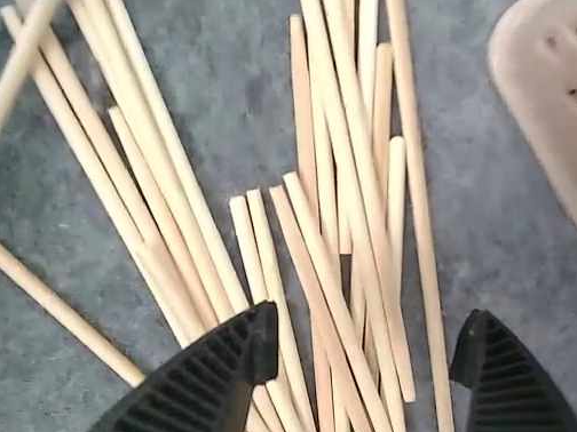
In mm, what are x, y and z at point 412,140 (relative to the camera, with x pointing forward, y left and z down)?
(169, -41, -25)

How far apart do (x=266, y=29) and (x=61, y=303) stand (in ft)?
0.37

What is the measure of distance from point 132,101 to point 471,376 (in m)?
0.13

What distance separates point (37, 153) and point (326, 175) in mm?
93

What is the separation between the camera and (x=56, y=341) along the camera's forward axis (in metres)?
0.18

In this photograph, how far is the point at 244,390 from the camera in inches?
4.24

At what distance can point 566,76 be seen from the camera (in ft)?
0.44

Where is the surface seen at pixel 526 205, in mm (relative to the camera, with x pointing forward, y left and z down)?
(175, -82, -4)

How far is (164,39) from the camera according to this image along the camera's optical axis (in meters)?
0.17

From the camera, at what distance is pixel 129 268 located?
0.582ft

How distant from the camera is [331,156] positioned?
0.17 metres

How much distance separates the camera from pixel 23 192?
0.571 feet

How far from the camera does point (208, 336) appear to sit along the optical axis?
11.6cm

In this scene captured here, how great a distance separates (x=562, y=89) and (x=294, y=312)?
108mm

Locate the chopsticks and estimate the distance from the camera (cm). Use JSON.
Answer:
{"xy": [338, 224], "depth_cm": 17.6}

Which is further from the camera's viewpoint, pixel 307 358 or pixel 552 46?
pixel 307 358

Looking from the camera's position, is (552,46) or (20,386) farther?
(20,386)
